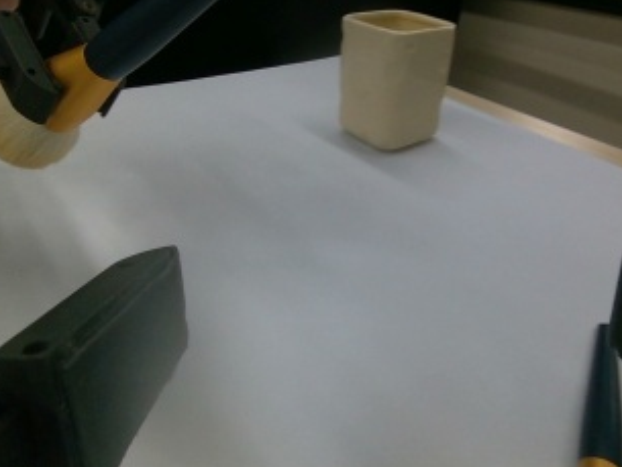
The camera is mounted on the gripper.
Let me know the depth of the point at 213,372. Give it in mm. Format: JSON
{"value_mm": 218}
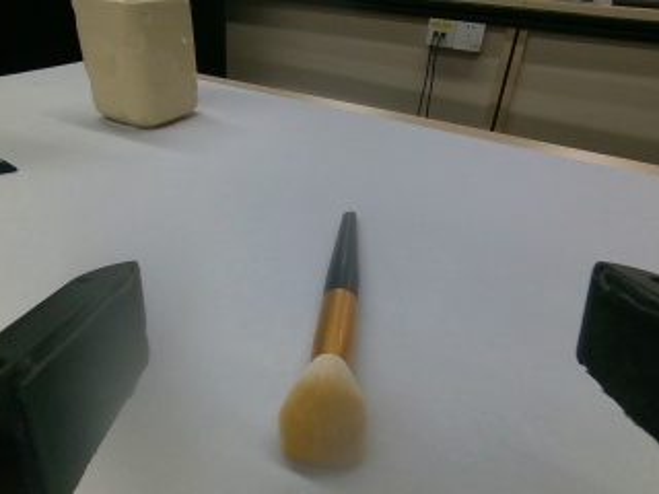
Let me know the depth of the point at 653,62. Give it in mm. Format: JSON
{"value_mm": 1215}
